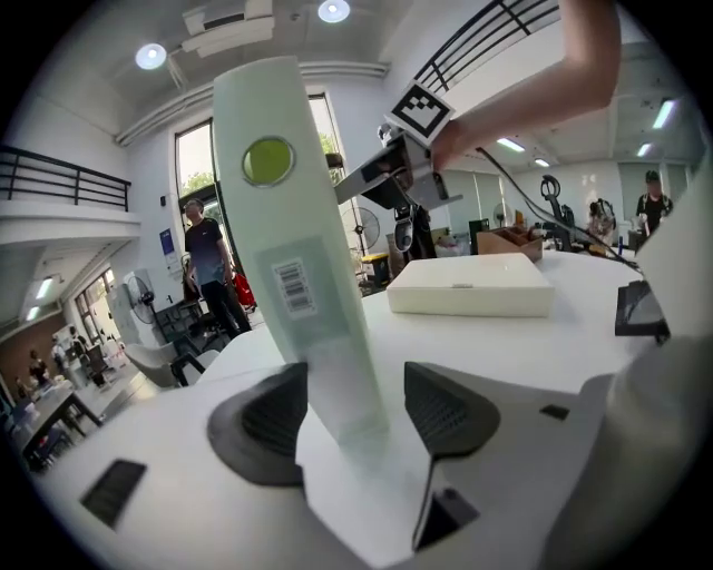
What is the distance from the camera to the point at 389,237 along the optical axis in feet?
10.367

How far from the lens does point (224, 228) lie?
2658 millimetres

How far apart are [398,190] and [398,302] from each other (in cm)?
22.4

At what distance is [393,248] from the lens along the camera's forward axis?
10.202 feet

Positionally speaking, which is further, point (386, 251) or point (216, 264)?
point (386, 251)

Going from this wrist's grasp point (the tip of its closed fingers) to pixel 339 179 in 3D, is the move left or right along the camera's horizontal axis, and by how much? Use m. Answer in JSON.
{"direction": "left", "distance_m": 0.381}

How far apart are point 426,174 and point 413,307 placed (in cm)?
25.2

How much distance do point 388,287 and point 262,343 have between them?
1.085 feet

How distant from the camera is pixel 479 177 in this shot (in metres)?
3.884

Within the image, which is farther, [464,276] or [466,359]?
[464,276]

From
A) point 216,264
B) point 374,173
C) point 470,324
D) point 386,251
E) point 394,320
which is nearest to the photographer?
point 374,173

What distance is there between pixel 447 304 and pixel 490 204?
6197 millimetres

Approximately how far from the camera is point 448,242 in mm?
3521

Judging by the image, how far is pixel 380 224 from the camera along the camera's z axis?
3.265m

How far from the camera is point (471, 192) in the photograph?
3.881 metres

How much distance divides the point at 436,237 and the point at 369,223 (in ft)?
5.706

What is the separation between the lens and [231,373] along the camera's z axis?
0.262 metres

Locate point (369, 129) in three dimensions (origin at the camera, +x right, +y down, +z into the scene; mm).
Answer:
(257, -3238, 2807)

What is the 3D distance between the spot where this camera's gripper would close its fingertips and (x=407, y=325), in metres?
0.223

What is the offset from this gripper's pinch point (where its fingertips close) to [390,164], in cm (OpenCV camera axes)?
(3.2, -19.7, 6.7)

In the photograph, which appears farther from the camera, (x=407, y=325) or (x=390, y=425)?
(x=407, y=325)

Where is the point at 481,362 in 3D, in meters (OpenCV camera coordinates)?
(0.163, 0.105, 0.176)

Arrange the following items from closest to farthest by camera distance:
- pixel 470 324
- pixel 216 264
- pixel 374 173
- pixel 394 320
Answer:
1. pixel 374 173
2. pixel 470 324
3. pixel 394 320
4. pixel 216 264

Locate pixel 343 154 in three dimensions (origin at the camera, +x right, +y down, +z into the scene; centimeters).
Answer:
(-26.9, -256.3, 285.7)

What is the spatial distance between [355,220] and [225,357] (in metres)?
3.203

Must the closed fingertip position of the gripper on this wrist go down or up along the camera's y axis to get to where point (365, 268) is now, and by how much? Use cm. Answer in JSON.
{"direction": "up", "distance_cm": 28.7}

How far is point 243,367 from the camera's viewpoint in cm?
27.7
